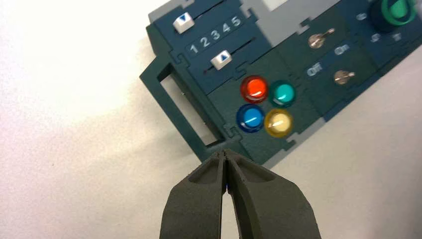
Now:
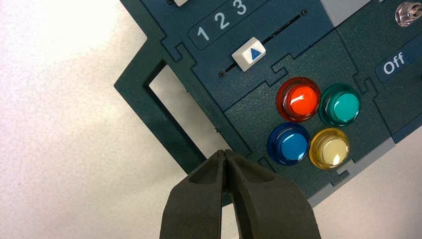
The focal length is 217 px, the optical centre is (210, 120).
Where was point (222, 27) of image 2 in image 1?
[205, 45]
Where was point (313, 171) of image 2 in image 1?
[269, 138]
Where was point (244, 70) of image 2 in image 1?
[218, 69]
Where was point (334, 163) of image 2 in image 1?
[283, 132]
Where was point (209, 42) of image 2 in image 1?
[197, 53]
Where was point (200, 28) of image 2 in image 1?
[192, 45]
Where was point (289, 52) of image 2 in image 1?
[247, 60]
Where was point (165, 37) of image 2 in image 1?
[171, 50]
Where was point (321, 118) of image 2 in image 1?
[271, 101]
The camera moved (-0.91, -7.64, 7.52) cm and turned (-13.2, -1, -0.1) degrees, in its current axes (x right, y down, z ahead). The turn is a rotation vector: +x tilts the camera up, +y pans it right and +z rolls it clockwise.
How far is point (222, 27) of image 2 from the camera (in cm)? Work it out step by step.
Same point in image 1: (205, 45)
Lens distortion: small
Corrected for the turn = (205, 45) rotated by (13.2, 1, 0.1) degrees = (209, -17)
Shift in y = -17 - 27 = -44 px
Pixels from centre = -17 - 120 = -137 px
Depth = (focal length × move down - pixels from centre × move ahead) / shift = (217 × (-7.64) - (-137) × 7.52) / (-44) = (-1657.88 - (-1030.24)) / (-44) = -627.64 / (-44) = 14.3 cm
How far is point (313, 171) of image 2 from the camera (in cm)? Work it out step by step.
Same point in image 1: (269, 138)
Lens distortion: small
Corrected for the turn = (269, 138) rotated by (13.2, 1, 0.1) degrees = (274, 88)
Shift in y = 88 - 171 = -83 px
Pixels from centre = 88 - 120 = -32 px
Depth = (focal length × move down - pixels from centre × move ahead) / shift = (217 × (-7.64) - (-32) × 7.52) / (-83) = (-1657.88 - (-240.64)) / (-83) = -1417.24 / (-83) = 17.1 cm
